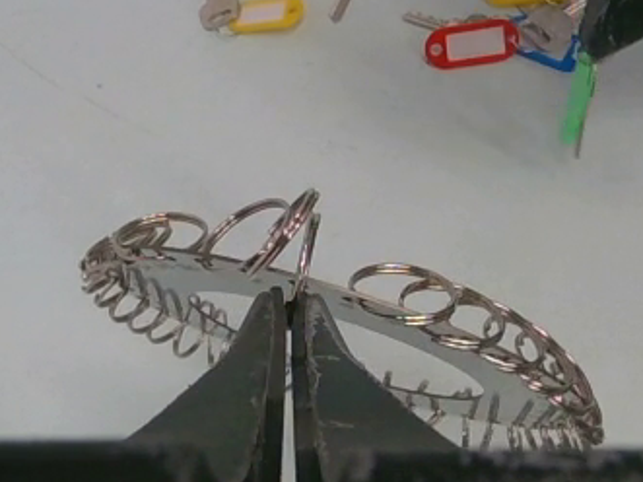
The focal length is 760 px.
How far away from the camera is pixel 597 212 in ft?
1.192

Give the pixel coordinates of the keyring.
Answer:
[181,278]

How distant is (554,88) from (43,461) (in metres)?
0.389

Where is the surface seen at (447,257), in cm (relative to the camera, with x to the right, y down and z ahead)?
(6.1, 0.8, 37.0)

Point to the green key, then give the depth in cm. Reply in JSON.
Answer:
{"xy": [577, 105], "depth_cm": 37.6}

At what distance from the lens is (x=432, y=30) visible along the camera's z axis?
417mm

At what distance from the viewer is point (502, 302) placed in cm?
35.7

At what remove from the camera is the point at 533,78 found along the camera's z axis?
39.4cm

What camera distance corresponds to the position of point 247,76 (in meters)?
0.430

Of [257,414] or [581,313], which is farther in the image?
[581,313]

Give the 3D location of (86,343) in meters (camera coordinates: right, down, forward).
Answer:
(-0.122, 0.053, 0.389)

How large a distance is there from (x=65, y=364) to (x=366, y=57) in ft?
0.754

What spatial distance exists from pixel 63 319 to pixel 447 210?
0.680 feet

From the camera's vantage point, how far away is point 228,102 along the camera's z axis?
42.6cm

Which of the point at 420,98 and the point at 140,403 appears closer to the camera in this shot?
the point at 140,403

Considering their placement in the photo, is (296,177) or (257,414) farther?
(296,177)

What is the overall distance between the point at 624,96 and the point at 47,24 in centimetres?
34.7

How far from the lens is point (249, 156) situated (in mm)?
411

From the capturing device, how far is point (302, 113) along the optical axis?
41.4cm
